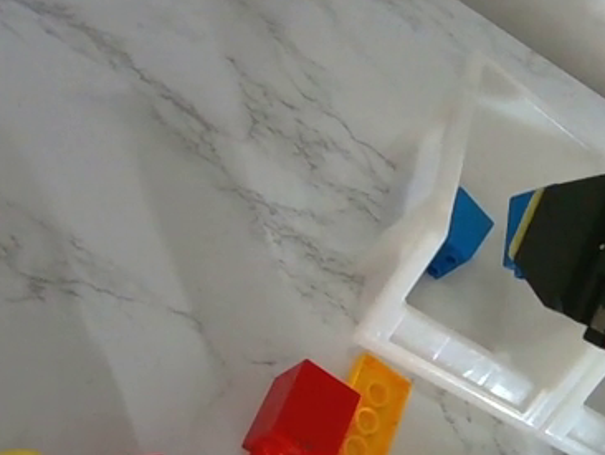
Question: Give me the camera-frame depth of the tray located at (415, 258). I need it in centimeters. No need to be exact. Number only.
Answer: 30

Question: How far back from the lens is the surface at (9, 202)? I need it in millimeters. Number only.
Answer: 288

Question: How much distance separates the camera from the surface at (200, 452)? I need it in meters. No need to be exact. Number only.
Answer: 0.27

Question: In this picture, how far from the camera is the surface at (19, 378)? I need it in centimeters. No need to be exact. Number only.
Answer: 26

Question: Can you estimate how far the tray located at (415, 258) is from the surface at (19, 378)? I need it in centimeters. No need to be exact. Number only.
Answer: 17

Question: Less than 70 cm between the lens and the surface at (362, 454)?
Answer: yes

